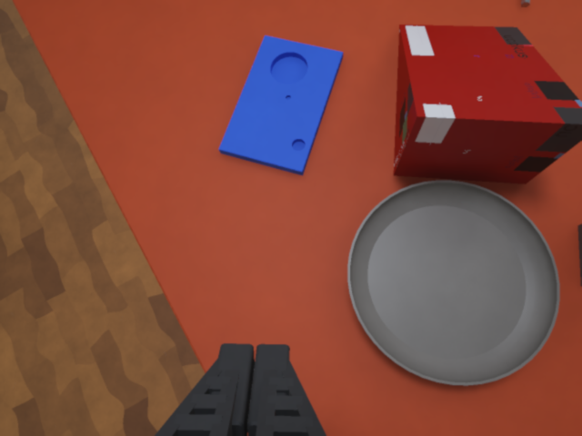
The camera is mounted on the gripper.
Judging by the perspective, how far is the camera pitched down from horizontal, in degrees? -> 73
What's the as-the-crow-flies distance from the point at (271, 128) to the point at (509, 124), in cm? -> 19.3
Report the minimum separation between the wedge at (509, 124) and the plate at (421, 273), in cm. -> 0.9
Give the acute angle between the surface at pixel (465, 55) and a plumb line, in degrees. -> 58
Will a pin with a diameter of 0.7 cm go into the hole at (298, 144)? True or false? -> True.
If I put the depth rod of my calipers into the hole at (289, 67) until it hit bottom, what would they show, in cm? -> 0.7
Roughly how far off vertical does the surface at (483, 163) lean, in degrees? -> 0
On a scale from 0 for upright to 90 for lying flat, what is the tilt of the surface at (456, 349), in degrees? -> 90
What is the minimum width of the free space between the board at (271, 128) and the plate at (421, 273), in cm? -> 7.0
